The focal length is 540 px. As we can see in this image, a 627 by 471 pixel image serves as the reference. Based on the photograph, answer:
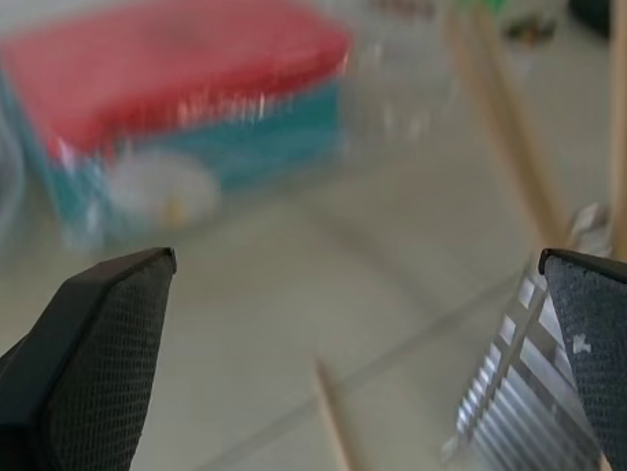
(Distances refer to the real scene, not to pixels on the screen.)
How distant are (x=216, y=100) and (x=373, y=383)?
20.9 centimetres

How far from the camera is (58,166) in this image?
1.103 feet

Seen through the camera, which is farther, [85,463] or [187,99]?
[187,99]

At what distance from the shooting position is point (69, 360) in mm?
62

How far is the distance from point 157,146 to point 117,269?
28.2 centimetres

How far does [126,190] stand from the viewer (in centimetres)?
32.3

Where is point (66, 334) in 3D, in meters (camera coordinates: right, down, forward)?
(-0.030, 0.012, 0.065)

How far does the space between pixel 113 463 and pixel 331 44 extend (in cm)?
37.6

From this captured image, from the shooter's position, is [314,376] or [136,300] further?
[314,376]

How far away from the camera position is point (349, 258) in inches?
15.13

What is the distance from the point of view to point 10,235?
13.46 inches

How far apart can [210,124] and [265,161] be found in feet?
0.15

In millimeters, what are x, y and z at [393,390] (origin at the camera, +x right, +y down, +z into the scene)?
(46, 90, 317)

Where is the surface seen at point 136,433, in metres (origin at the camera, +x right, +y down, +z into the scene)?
(-0.026, 0.030, 0.081)

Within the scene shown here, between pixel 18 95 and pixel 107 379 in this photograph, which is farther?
pixel 18 95

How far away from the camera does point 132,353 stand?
0.08m

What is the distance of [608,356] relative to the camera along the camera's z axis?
82mm

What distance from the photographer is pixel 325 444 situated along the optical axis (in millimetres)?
294

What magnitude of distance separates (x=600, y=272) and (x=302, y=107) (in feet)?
1.06

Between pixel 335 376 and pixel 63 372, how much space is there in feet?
0.90

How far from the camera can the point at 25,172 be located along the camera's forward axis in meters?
0.37
